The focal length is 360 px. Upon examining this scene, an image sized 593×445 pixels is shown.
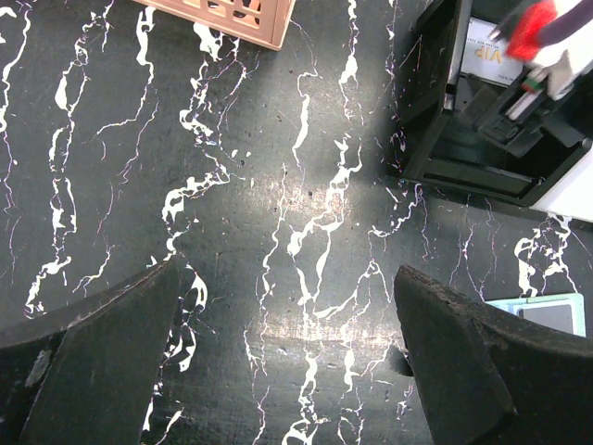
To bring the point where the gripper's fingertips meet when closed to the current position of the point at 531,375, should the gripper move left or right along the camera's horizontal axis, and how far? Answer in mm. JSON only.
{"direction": "right", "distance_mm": 45}

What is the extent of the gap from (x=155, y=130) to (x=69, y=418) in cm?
26.2

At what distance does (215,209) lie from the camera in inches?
11.96

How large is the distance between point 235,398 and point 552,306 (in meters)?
0.296

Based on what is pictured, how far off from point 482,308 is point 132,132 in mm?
288

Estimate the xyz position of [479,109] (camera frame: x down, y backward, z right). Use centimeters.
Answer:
(-6.5, -20.2, 10.6)

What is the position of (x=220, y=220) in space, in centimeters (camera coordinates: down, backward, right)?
(-0.4, -30.4, -5.8)

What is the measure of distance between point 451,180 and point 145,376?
0.266 m

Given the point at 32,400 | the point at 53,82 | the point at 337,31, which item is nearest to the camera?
the point at 32,400

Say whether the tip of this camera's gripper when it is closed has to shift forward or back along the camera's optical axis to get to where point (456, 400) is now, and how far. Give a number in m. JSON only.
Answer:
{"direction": "back", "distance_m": 0.056}

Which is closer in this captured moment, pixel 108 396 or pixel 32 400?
pixel 32 400

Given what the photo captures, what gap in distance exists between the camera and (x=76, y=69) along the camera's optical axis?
0.964 ft

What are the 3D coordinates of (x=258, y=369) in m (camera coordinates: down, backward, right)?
(0.121, -0.303, -0.026)

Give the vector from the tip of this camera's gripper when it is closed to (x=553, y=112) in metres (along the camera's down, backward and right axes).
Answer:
(-0.078, -0.040, 0.141)

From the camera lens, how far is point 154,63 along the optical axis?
30.2cm

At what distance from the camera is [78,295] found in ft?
0.944

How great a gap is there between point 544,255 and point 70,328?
0.390 meters

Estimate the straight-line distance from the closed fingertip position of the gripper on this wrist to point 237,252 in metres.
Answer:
0.161

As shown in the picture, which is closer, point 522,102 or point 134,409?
point 134,409

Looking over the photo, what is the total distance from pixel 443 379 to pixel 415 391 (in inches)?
9.90

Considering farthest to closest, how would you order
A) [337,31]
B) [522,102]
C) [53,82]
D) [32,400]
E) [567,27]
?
1. [337,31]
2. [53,82]
3. [522,102]
4. [567,27]
5. [32,400]

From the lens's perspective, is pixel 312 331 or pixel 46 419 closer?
pixel 46 419

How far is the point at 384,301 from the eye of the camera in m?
0.319

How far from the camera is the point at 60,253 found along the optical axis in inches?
11.31

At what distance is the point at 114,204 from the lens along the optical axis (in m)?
0.294

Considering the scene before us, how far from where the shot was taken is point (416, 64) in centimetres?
33.2

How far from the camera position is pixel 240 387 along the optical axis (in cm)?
30.1
